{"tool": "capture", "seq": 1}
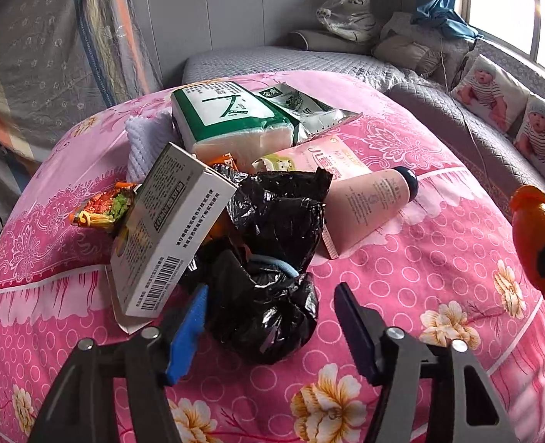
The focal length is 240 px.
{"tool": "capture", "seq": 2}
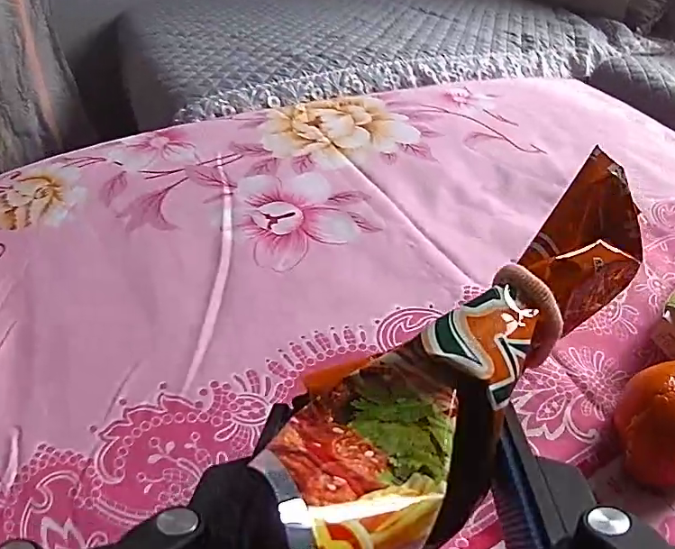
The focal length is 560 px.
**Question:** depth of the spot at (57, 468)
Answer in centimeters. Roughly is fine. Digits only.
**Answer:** 21

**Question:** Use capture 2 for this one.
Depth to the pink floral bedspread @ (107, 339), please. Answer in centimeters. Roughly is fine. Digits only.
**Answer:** 28

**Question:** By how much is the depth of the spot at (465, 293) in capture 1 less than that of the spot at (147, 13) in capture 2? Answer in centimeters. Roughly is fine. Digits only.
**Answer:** 127

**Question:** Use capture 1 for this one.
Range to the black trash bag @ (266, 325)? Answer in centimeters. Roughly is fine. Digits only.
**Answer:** 9

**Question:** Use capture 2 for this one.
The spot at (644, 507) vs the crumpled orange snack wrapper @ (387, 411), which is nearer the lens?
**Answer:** crumpled orange snack wrapper @ (387, 411)

